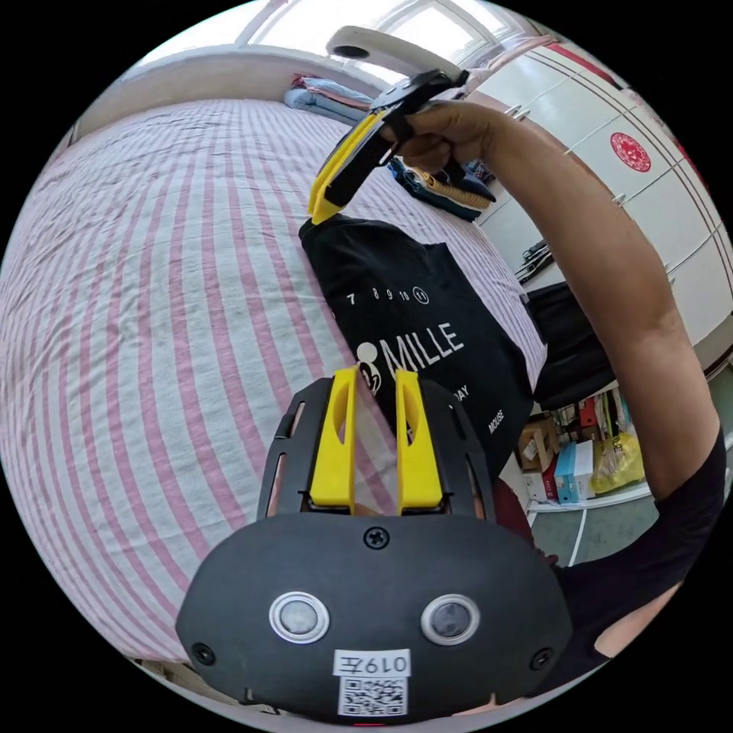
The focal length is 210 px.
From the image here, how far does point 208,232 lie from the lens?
0.178m

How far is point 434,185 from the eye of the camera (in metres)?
0.500

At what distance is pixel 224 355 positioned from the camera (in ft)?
0.511

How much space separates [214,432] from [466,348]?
1.034 ft

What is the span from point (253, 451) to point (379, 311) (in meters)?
0.188

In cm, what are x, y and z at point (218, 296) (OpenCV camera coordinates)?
(-14.3, -7.0, 16.8)

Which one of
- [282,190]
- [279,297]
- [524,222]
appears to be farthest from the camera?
[524,222]

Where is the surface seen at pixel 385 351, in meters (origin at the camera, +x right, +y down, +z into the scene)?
(0.017, -0.020, 0.219)

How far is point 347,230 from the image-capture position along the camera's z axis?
0.239 meters

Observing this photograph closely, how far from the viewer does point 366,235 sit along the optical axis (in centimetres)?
26.2

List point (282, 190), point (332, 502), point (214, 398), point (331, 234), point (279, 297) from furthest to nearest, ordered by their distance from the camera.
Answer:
1. point (282, 190)
2. point (331, 234)
3. point (279, 297)
4. point (214, 398)
5. point (332, 502)

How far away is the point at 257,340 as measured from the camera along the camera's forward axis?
174 millimetres

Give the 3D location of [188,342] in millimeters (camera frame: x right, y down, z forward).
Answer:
(-153, -24, 143)

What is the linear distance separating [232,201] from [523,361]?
0.535 meters

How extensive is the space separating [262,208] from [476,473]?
0.363 m

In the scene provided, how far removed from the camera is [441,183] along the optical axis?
19.69 inches

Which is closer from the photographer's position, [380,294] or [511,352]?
[380,294]

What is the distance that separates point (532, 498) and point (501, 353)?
6.372 ft

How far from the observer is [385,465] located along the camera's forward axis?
186 millimetres

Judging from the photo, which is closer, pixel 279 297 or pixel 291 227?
pixel 279 297

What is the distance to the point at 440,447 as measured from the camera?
0.253 feet

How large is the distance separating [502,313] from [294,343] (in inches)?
20.16

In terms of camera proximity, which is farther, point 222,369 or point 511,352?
point 511,352
